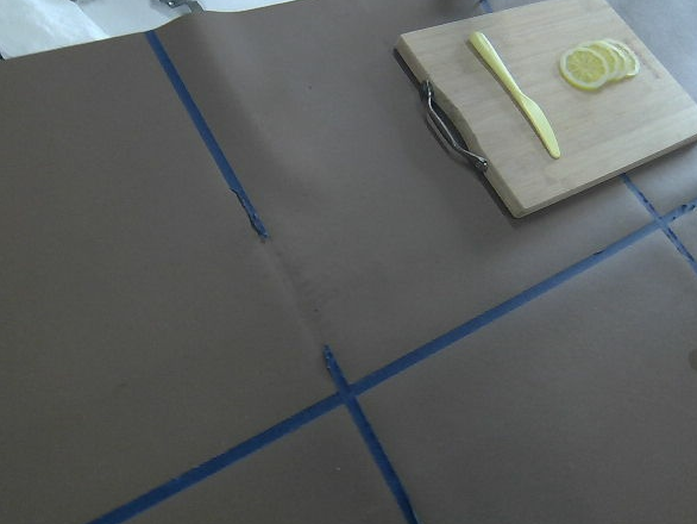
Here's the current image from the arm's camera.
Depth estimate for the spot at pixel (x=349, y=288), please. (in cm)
46.8 cm
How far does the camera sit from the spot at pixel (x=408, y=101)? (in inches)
22.9 in
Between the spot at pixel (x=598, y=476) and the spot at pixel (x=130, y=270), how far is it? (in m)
0.409 m
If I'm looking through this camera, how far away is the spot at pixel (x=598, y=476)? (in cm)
45.0 cm
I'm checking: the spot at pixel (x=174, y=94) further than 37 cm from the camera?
yep
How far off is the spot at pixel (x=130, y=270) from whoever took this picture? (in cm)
42.7 cm
